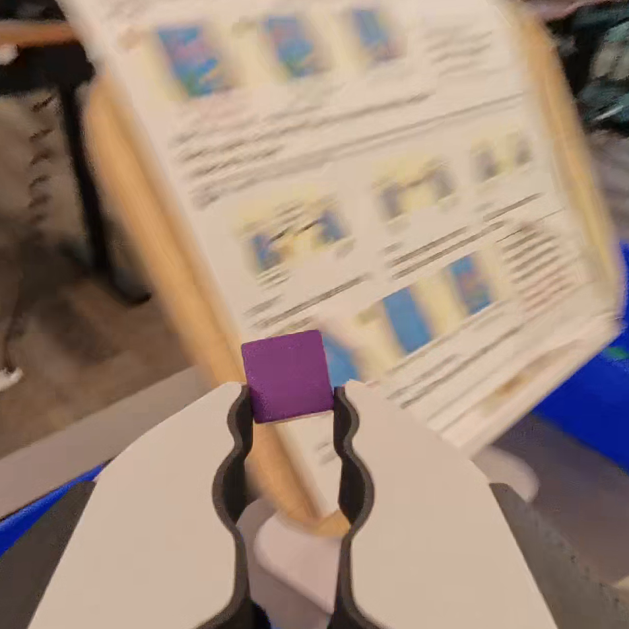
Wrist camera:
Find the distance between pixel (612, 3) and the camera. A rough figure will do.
3.41 metres.
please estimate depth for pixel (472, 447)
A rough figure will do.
0.26 metres.
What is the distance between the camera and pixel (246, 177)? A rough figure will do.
0.25 metres.
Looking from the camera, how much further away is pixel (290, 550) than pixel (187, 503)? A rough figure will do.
0.31 metres.
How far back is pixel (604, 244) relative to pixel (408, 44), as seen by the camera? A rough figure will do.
0.08 metres.
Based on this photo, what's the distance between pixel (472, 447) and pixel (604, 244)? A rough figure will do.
0.23 metres.
